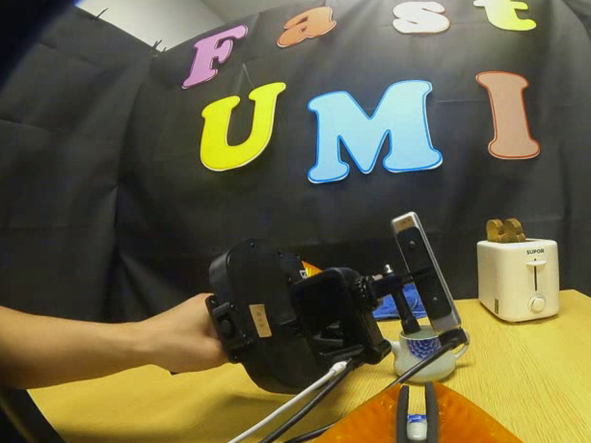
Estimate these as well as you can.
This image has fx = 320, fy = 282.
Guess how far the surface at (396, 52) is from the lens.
It's about 79.9cm away.
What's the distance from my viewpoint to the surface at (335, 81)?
Roughly 85.2cm from the viewpoint.
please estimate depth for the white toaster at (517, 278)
Maybe 40.9cm.
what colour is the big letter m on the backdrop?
the letter m is light blue.
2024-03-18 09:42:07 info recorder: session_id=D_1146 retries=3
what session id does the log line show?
D_1146
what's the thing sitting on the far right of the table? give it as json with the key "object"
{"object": "toaster"}
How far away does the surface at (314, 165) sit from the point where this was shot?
It's about 82.7cm away.
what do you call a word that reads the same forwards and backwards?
it's called a palindrome.
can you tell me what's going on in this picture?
someone's hand is holding a black handheld device with cables over a wooden table, with a toaster and a patterned white pot on it and colourful letters spelling "fast umi" on a black backdrop behind.
